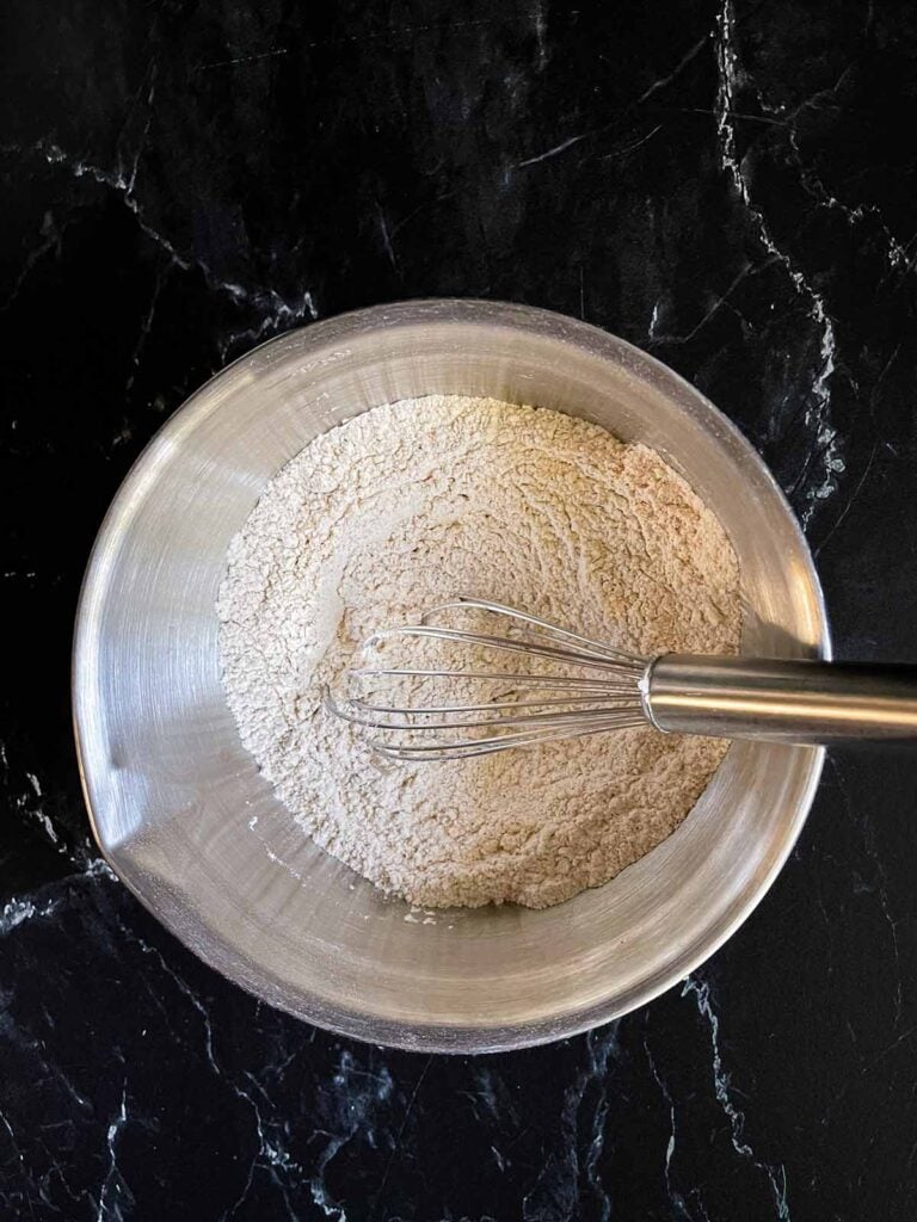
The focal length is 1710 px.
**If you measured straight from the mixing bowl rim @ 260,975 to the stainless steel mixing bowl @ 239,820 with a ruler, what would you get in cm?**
6.1

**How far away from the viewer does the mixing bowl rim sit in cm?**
56.7

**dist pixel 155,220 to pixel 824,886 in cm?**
34.3

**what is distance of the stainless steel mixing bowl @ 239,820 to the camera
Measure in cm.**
60.3

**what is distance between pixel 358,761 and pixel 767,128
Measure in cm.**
26.7

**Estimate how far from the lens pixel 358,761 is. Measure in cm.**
60.3

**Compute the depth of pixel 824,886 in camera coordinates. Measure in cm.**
61.1

